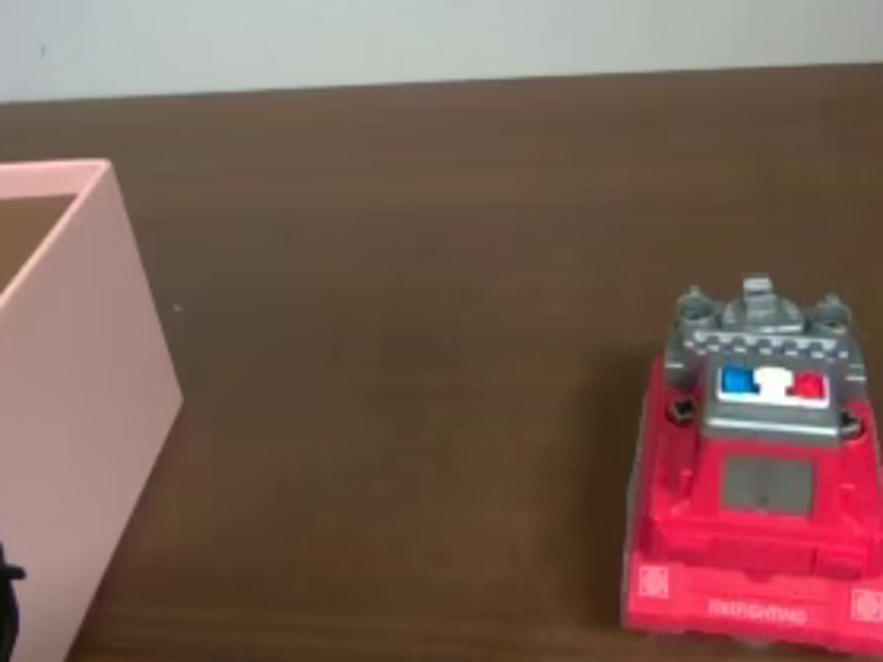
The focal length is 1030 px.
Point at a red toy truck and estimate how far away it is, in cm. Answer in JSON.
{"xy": [757, 505], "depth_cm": 24.7}
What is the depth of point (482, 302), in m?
0.43
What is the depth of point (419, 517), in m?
0.33
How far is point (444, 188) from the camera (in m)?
0.51
